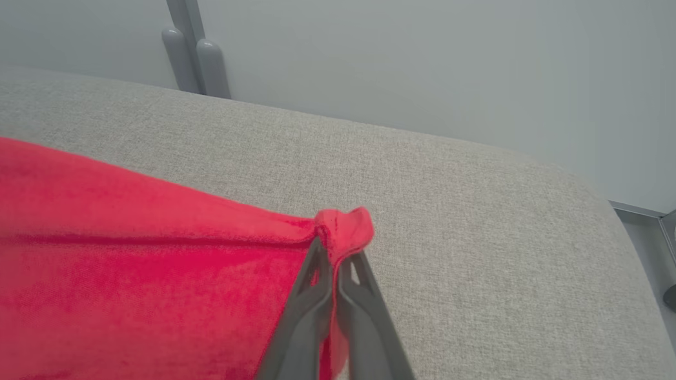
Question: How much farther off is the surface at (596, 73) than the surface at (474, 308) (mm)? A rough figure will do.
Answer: about 268 millimetres

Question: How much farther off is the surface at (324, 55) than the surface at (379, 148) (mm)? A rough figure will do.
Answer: about 244 millimetres

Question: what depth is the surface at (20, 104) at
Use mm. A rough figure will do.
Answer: about 228 millimetres

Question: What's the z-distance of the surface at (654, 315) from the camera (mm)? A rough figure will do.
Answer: about 200 millimetres

